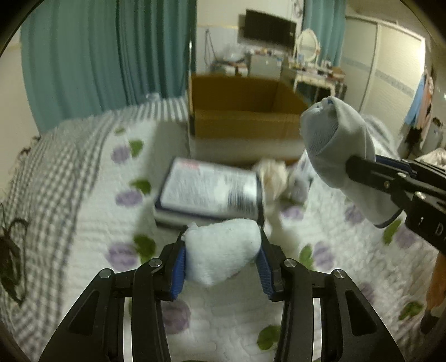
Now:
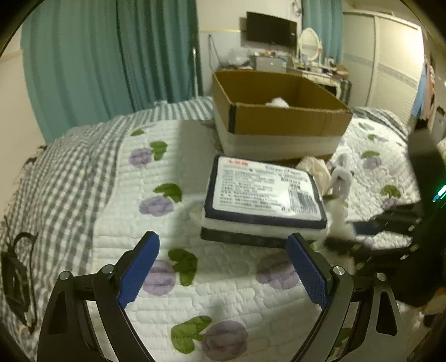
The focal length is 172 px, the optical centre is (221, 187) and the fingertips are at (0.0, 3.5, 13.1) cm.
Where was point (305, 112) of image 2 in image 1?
[263, 121]
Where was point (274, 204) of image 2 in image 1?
[212, 203]
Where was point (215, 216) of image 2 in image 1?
[162, 211]
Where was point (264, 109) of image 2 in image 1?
[223, 117]
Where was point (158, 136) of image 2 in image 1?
[137, 135]
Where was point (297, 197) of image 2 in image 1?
[236, 197]
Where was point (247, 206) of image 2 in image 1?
[188, 204]
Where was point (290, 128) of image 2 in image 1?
[250, 133]
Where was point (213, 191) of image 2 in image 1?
[163, 191]
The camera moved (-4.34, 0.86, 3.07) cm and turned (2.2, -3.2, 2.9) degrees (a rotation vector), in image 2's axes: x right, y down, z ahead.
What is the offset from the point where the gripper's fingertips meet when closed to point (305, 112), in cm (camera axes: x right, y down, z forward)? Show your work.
Same point in image 1: (263, 121)
Lens distortion: too large to triangulate
Depth by eye ≈ 18.9 cm
Right of the camera ≈ 10.9 cm
Down from the camera ≈ -9.7 cm
Offset = (right, down, depth) - fingertips = (10.9, -9.7, 18.9) - (0.0, 3.5, 13.1) = (10.9, -13.2, 5.8) cm
If I closed now, would that point be between the fingertips? no
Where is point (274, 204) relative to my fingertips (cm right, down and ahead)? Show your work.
Same point in image 1: (212, 203)
Lens distortion: small
With the camera's turn undone = (212, 203) rotated by (-2.2, 3.2, -2.9) degrees = (223, 210)
Shift in x = 223 - 274 = -51 px
Pixels from centre = 223 - 221 = 2 px
Depth = (focal length * move right - pixels from centre * move ahead) / shift = (172 * (-4.34) - 2 * 3.07) / (-51) = (-746.48 - 6.14) / (-51) = -752.62 / (-51) = 14.8 cm
Right of the camera ≈ 4.7 cm
Down from the camera ≈ 1.5 cm
Offset = (right, down, depth) - fingertips = (4.7, 1.5, 14.8) - (0.0, 3.5, 13.1) = (4.7, -2.0, 1.7) cm
If I closed now, would that point be between the fingertips? no
